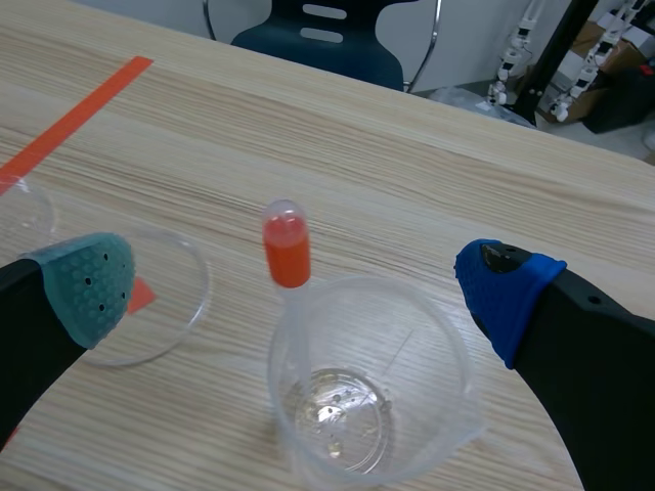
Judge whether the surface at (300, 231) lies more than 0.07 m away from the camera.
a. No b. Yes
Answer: b
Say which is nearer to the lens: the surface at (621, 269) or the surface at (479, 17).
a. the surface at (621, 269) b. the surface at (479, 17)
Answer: a
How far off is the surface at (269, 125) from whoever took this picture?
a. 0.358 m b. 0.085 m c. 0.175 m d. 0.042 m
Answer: a
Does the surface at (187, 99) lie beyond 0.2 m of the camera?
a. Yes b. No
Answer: a
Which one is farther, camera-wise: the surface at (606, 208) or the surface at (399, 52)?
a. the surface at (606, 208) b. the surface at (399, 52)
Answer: b
